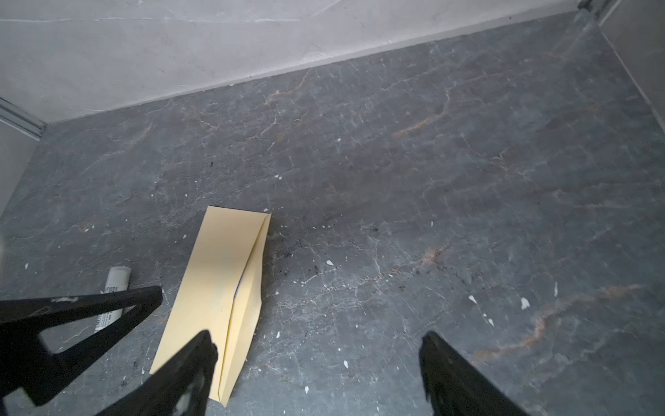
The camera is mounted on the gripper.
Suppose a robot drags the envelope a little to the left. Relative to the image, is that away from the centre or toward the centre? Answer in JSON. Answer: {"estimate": "away from the centre"}
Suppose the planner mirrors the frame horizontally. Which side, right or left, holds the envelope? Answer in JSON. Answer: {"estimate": "right"}
